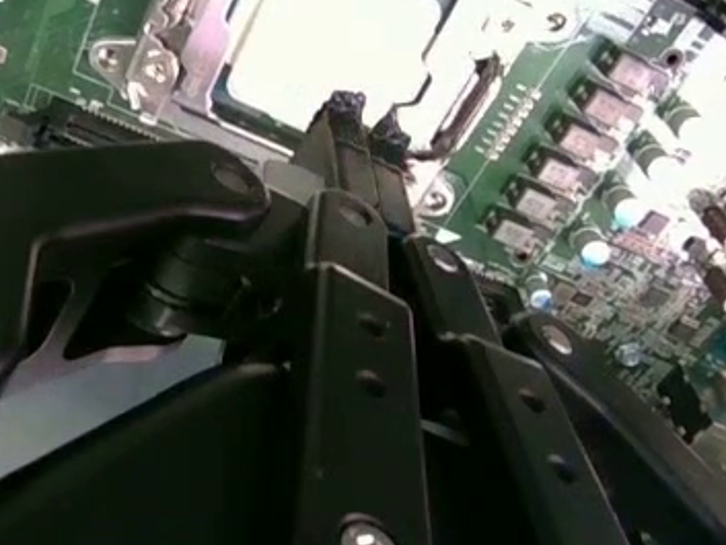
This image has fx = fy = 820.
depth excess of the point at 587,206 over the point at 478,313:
11.5 cm
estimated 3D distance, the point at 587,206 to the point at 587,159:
1.6 cm
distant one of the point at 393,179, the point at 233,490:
the point at 393,179
